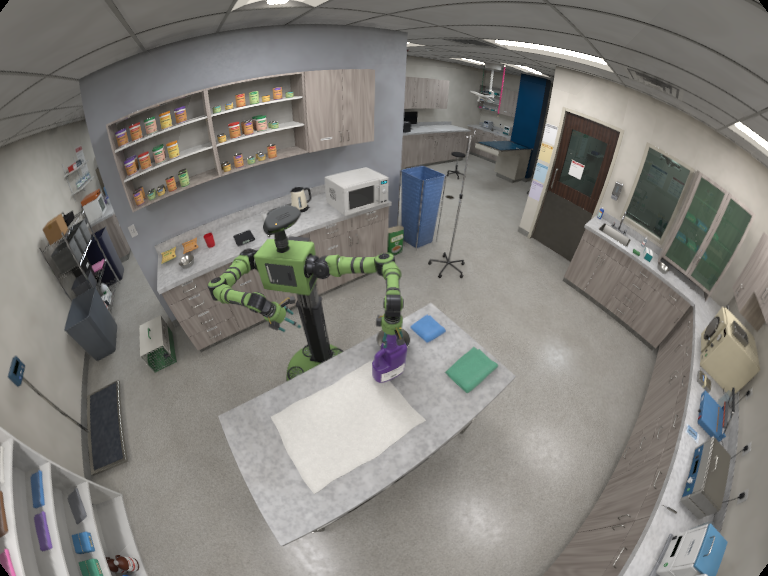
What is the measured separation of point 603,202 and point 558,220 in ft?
2.708

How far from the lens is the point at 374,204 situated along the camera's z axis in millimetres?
2657

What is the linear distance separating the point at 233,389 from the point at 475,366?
2.027 metres

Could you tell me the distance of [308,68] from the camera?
79.27 inches

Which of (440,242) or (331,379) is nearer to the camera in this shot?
(331,379)

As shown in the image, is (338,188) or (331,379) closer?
(331,379)

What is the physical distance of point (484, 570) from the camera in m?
1.150

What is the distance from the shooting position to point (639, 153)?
2.186 meters

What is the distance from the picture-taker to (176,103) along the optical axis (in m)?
1.511

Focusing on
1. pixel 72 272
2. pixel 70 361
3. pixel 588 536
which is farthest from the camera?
pixel 72 272

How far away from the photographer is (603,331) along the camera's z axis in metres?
2.727

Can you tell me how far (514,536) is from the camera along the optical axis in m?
1.316

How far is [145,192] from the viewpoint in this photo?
1.743 meters

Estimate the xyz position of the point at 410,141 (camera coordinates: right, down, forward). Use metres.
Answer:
(0.587, -3.246, 5.728)

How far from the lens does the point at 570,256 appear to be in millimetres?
3704

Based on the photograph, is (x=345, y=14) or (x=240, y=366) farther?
(x=240, y=366)

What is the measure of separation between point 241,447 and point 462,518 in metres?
1.540

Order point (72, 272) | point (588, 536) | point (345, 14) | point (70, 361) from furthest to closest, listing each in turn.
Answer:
1. point (72, 272)
2. point (70, 361)
3. point (345, 14)
4. point (588, 536)

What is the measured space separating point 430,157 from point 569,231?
398.3 cm

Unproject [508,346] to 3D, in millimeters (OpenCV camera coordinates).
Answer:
(1241, 583, 2615)

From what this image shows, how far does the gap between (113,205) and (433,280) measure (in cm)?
344.6

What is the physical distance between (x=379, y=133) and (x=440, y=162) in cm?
436.3

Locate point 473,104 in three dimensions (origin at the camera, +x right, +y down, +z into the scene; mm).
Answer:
(2647, -5426, 6930)
